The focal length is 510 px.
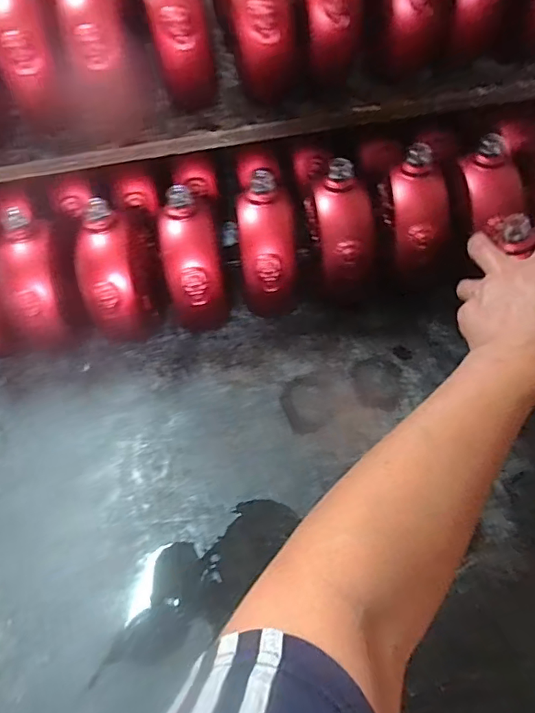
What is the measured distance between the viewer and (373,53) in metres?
0.545

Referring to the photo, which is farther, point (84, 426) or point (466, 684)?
point (84, 426)

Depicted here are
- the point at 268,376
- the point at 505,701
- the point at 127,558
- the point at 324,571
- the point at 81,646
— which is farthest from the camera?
the point at 268,376

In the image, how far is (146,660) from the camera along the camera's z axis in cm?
38.3

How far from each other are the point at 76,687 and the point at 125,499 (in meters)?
0.144

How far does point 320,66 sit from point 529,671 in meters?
0.555

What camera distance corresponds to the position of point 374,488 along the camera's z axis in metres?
0.268

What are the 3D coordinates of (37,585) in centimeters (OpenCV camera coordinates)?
(-19.0, 18.9, 42.3)

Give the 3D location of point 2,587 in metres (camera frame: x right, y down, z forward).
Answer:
(-0.220, 0.192, 0.426)

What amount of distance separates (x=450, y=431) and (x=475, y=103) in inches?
17.30

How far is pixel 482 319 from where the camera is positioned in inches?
15.15

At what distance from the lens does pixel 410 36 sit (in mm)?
514

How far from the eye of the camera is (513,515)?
42.3cm

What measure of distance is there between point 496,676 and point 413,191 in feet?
1.380

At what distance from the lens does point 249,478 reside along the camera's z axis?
470mm

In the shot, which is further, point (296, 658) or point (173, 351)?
point (173, 351)

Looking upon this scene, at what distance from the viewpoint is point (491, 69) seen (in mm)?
551

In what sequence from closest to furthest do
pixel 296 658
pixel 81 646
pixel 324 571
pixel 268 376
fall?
1. pixel 296 658
2. pixel 324 571
3. pixel 81 646
4. pixel 268 376

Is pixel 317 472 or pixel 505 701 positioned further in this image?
pixel 317 472

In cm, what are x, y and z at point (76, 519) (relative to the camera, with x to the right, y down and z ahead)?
(-17.0, 14.6, 45.7)

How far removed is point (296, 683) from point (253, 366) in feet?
1.235

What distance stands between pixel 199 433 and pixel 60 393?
0.545 feet

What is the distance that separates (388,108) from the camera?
0.572 metres
